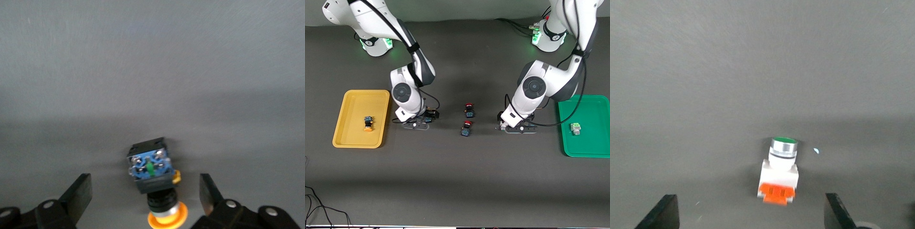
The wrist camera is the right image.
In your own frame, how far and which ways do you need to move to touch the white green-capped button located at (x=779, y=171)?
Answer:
To get to the white green-capped button located at (x=779, y=171): 2.1 centimeters to the right, 0.1 centimeters up and 8.1 centimeters forward.
